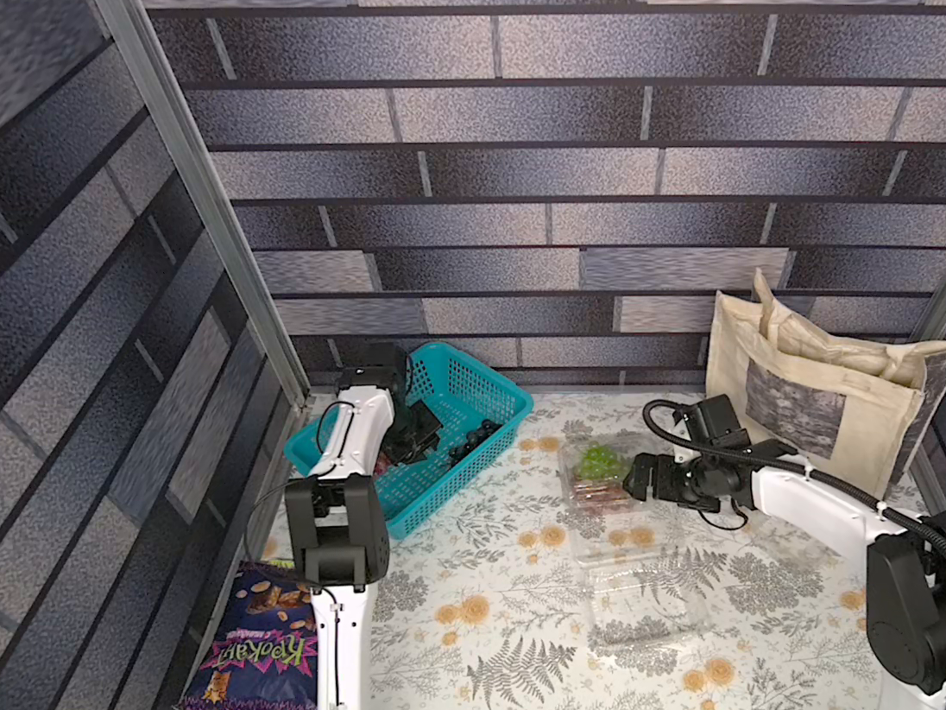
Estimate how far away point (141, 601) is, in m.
0.822
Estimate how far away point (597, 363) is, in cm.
124.2
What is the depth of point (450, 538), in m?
1.027
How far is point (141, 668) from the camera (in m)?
0.820
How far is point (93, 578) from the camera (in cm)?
73.3
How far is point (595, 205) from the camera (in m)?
0.989
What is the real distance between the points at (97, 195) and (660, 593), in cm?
90.0
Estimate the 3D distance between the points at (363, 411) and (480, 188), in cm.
41.4
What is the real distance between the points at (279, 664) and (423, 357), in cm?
57.4
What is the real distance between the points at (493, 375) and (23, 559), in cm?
68.7
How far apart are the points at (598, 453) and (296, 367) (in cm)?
62.9
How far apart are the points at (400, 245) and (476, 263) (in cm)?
12.6
